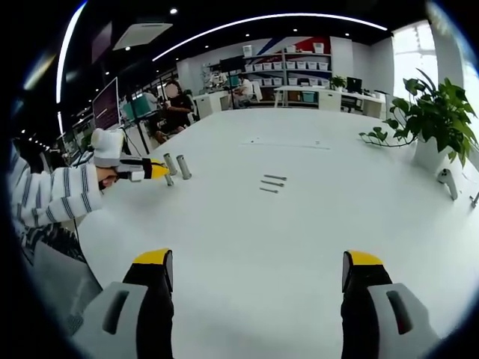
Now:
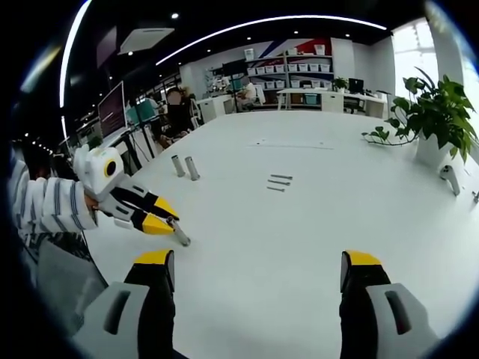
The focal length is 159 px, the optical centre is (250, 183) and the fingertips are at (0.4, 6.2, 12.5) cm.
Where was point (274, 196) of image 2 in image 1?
[269, 197]
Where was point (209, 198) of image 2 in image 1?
[201, 198]
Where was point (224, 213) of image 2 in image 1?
[216, 214]
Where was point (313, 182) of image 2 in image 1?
[309, 184]
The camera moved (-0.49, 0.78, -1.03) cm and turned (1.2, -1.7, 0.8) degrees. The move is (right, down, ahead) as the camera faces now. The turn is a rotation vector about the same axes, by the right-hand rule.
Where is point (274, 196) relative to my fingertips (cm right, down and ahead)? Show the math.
Same point in image 1: (269, 197)
Lens distortion: small
Corrected for the turn = (269, 197) rotated by (-1.2, 1.7, -0.8) degrees = (274, 200)
Parallax in y = 200 - 196 = 4 px, too small to triangulate
Estimated depth ≈ 31.6 cm
Right of the camera ≈ 5.0 cm
Down from the camera ≈ 2.8 cm
From the fingertips = (right, down, depth) - fingertips = (5.0, 2.8, 31.6) - (0.4, 6.2, 12.5) = (4.6, -3.4, 19.1) cm
Between the fingers? no
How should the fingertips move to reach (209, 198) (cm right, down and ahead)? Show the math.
Same point in image 1: (201, 198)
Lens distortion: small
Corrected for the turn = (201, 198) rotated by (-1.2, 1.7, -0.8) degrees = (206, 202)
Parallax in y = 202 - 198 = 4 px, too small to triangulate
Estimated depth ≈ 34.3 cm
Right of the camera ≈ -8.9 cm
Down from the camera ≈ 3.5 cm
From the fingertips = (right, down, depth) - fingertips = (-8.9, 3.5, 34.3) - (0.4, 6.2, 12.5) = (-9.3, -2.7, 21.8) cm
Between the fingers? no
